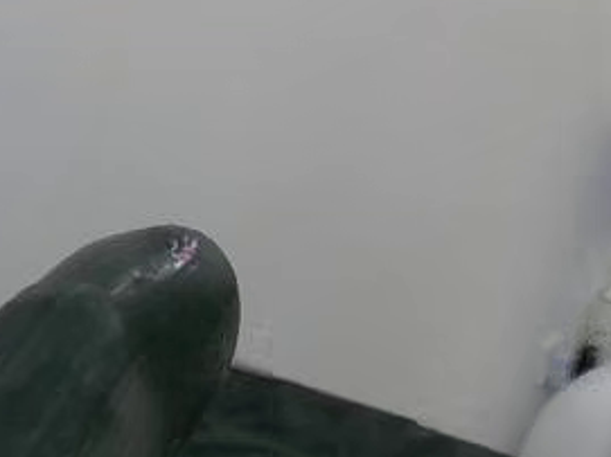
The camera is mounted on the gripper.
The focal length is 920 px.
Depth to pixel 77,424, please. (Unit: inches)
Approx. 2.6 in
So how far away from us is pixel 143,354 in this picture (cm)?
Approx. 7.7 cm
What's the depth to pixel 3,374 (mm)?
Approx. 69 mm
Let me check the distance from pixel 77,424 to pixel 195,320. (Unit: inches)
Approx. 0.9 in
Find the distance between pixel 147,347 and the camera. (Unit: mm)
Approx. 78 mm
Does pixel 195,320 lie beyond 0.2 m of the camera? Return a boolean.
False
